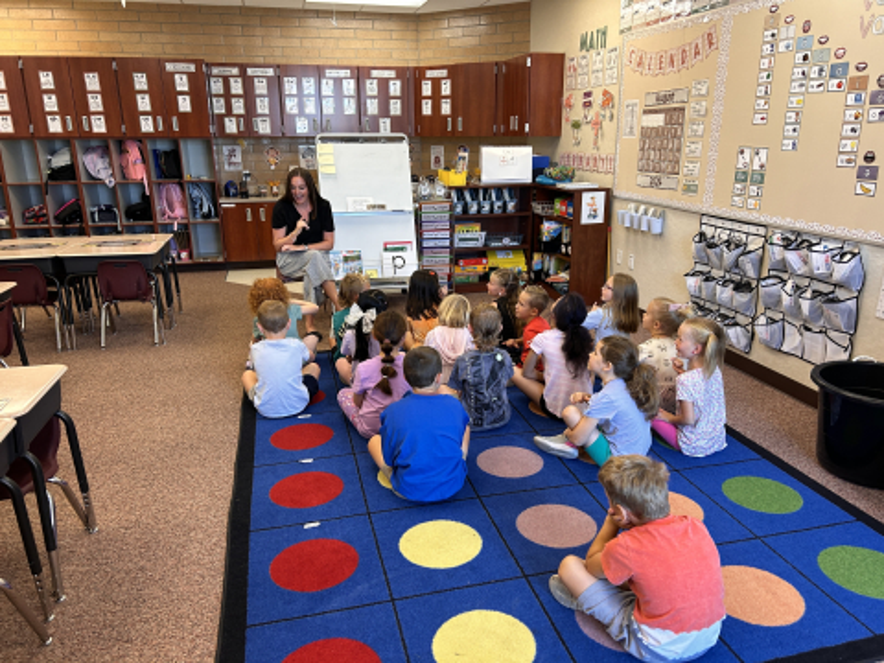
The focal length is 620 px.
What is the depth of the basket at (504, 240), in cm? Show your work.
Endpoints: (485, 240), (522, 240)
Actual size ~ 39.9 cm
Size in the image = 522 - 485 = 37 px
Distance = focal length * actual size / size in the image = 620 * 39.9 / 37 = 668.6 cm
